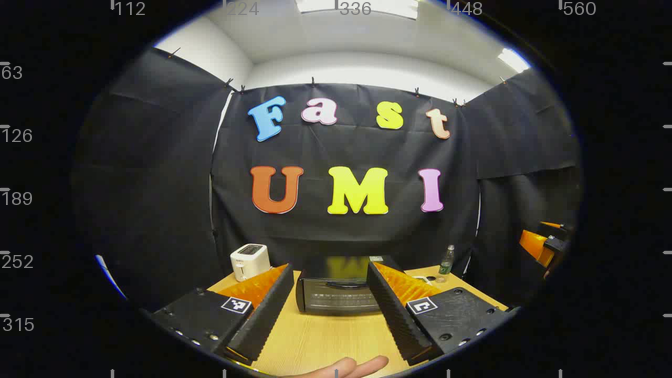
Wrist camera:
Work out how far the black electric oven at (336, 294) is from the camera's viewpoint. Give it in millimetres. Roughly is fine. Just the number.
384
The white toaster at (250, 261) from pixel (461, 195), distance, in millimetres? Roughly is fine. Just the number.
1141
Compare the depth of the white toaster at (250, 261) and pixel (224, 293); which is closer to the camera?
pixel (224, 293)
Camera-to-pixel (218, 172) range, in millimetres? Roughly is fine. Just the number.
814
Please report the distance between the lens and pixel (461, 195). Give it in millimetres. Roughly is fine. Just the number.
790
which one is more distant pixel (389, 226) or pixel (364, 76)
pixel (364, 76)
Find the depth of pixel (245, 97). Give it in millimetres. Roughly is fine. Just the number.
893
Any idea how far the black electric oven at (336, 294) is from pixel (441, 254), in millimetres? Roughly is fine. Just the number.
792
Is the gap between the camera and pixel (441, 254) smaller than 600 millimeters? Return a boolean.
false
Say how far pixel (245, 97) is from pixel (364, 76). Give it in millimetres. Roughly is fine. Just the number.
919
